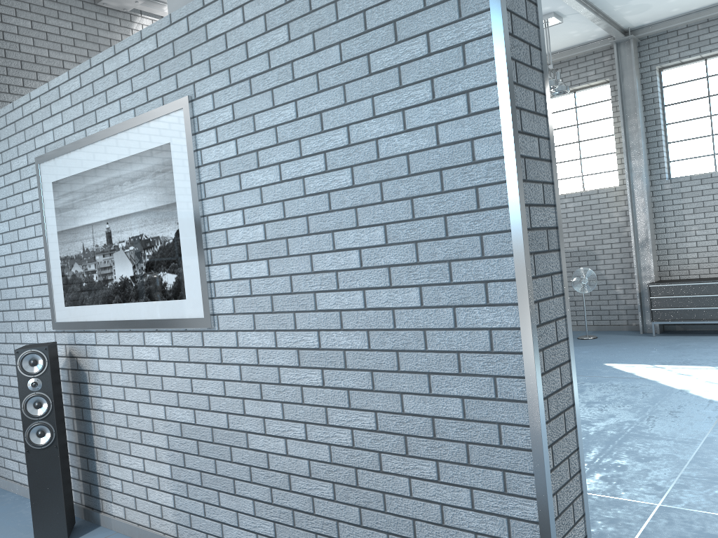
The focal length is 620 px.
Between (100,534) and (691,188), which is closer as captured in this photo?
(100,534)

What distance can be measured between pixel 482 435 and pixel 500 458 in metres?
0.09

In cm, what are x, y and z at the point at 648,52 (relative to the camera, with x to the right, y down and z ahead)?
(383, -287, 823)

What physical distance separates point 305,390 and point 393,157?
3.14ft

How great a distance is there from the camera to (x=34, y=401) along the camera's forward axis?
324 centimetres

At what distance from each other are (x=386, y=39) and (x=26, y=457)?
2766mm

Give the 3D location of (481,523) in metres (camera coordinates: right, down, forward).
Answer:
(0.38, 0.80, 1.94)

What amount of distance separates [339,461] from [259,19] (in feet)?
5.61

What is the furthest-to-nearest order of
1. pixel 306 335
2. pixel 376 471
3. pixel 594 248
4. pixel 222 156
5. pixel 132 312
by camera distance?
pixel 594 248
pixel 132 312
pixel 222 156
pixel 306 335
pixel 376 471

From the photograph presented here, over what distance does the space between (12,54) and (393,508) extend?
4.88m

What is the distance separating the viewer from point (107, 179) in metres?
3.15

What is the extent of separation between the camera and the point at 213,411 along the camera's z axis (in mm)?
2760

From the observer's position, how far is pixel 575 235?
901 cm

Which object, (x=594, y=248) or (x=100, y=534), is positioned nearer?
(x=100, y=534)

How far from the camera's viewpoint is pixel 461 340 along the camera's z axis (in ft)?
6.37

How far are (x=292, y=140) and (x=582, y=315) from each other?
764 cm

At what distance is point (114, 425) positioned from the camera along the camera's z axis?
130 inches

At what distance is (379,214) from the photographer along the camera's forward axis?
82.9 inches

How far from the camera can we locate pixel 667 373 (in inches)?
230

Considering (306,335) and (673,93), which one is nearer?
(306,335)

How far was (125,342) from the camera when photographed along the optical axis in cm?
318

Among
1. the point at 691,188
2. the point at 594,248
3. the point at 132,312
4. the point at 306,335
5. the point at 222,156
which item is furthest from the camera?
the point at 594,248

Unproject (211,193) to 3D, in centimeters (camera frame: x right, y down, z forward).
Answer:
(-63, -32, 266)
